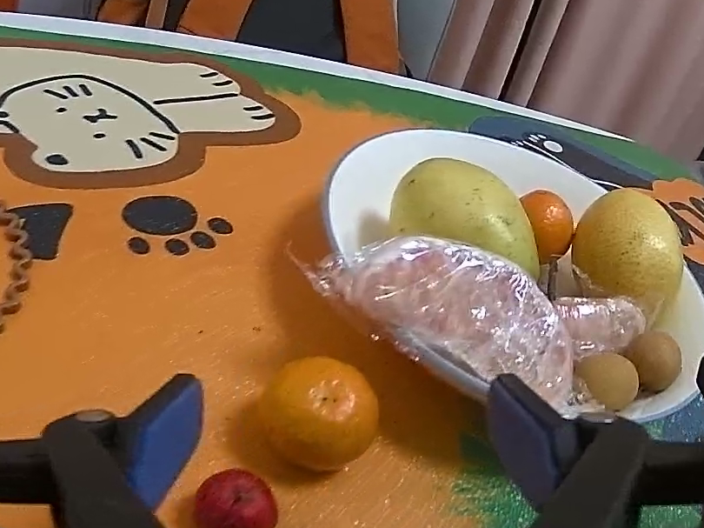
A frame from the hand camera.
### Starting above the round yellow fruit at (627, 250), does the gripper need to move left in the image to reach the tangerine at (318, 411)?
Yes.

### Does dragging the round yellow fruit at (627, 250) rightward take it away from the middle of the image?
Yes.

